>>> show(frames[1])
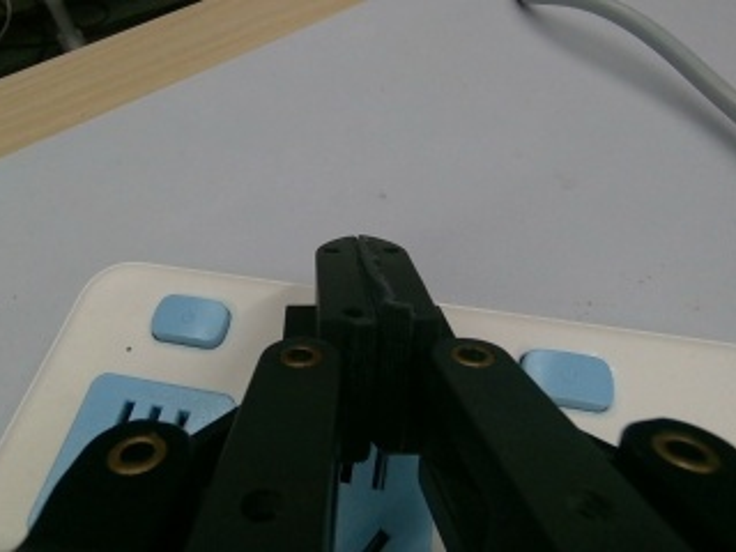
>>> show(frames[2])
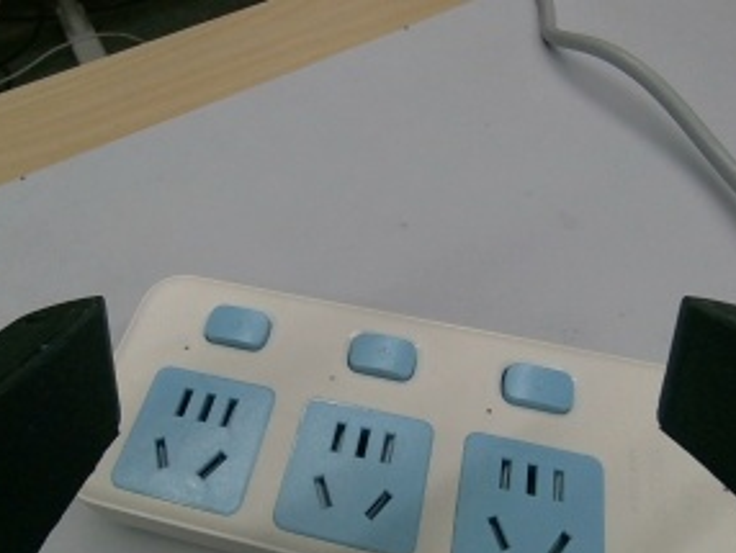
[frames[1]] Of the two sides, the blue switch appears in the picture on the left.
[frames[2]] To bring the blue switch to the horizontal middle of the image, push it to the left.
